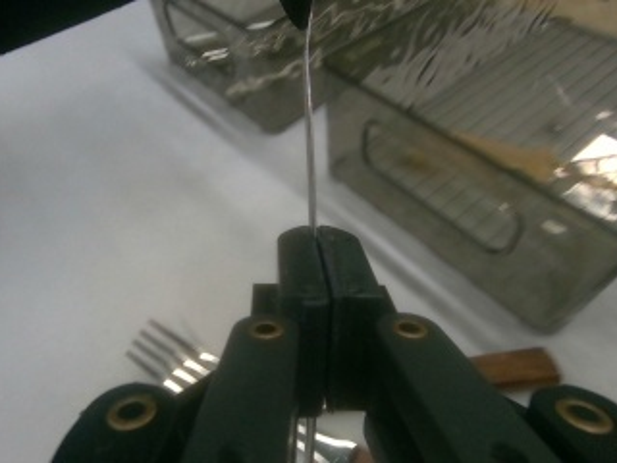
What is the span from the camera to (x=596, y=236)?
0.144 m

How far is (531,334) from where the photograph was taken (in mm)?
198

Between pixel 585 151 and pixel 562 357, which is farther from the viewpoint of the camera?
pixel 585 151

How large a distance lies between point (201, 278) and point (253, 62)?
0.129m

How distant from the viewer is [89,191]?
266 mm

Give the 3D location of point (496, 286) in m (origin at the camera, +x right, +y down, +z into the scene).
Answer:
(0.086, 0.025, 0.198)

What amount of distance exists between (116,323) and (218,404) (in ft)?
0.591

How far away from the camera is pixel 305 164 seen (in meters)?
0.270

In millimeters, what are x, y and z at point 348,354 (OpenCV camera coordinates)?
(7, 23, 78)

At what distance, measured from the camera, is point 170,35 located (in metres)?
0.315

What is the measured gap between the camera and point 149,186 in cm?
26.6

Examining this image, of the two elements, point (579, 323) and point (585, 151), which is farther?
point (585, 151)

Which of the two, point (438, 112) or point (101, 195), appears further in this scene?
point (438, 112)

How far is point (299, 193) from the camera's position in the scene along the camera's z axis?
0.256 metres

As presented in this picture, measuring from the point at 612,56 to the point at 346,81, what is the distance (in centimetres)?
24.6

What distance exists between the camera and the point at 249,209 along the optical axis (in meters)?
0.251

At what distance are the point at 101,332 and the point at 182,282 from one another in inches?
1.86

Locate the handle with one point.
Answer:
(311, 145)
